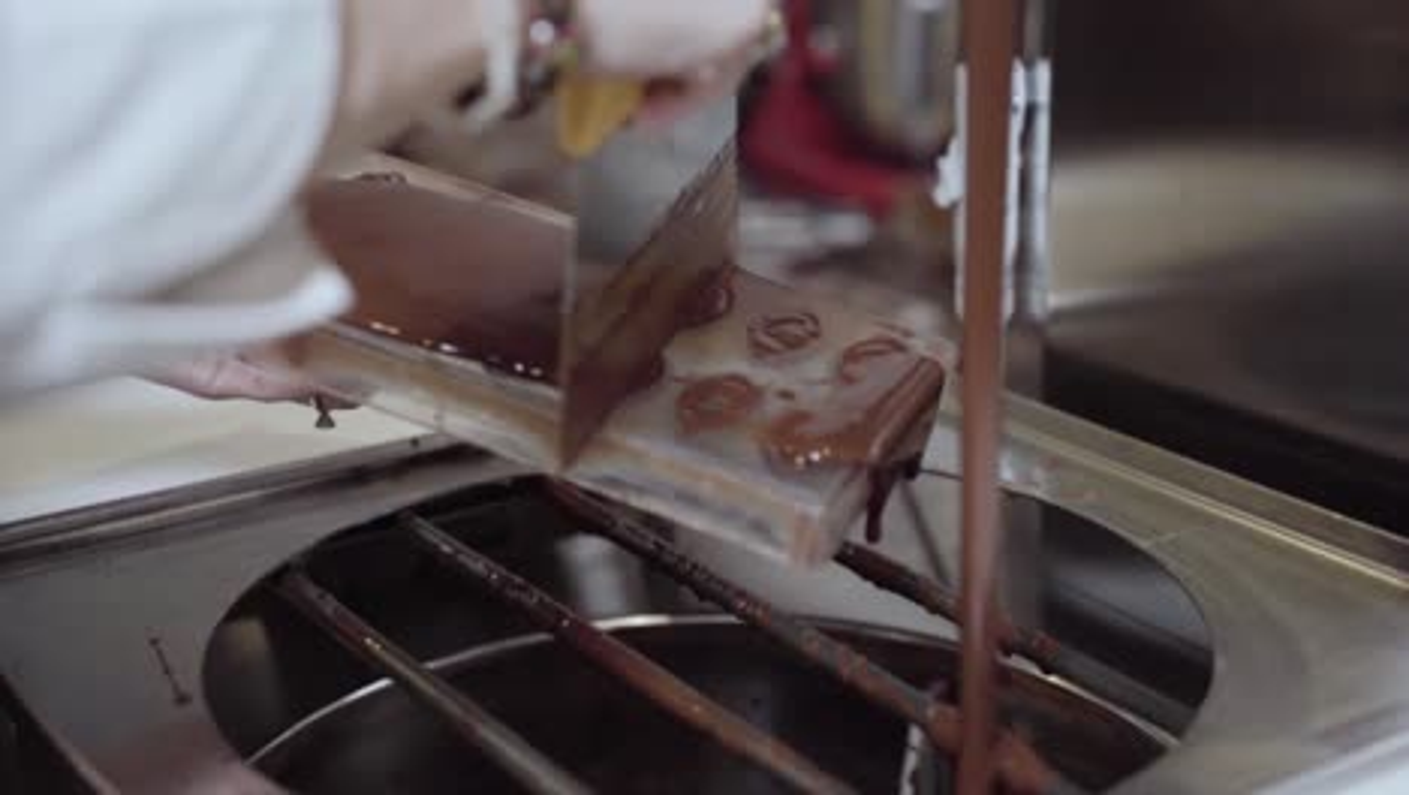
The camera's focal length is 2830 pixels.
Depth to the metal bar seen at <946, 603>, please.
I'd estimate 1.30 meters.
What's the depth of the spot at <1100, 528> in this frame?
Maybe 1.37 meters.
Guess how far the metal scraper is from the lens.
The camera is 1.16 meters from the metal scraper.
